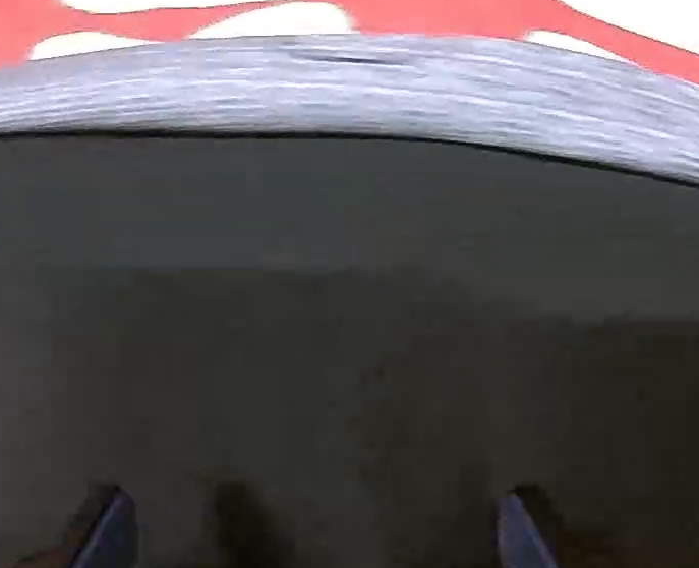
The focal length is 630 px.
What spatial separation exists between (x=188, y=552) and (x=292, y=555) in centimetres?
2.8

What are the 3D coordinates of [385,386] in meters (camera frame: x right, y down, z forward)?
(0.009, 0.026, 0.158)

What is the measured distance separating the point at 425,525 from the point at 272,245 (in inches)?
3.32

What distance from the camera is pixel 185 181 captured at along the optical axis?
0.587ft

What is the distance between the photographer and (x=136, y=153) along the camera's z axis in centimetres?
18.4

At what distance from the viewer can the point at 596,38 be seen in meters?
0.19

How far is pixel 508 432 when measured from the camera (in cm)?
15.3

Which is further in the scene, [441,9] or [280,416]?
[441,9]

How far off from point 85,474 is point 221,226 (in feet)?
0.26

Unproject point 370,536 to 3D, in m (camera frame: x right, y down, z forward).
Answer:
(0.006, 0.063, 0.148)

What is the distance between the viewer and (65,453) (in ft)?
0.52

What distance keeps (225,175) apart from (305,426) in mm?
75

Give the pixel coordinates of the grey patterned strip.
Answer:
(312, 94)

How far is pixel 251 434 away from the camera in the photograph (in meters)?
0.16

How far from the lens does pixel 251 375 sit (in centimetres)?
16.1

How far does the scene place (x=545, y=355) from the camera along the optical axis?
6.18 inches

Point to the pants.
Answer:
(363, 368)

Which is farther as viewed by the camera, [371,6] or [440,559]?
[371,6]

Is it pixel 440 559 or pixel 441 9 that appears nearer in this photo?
pixel 440 559
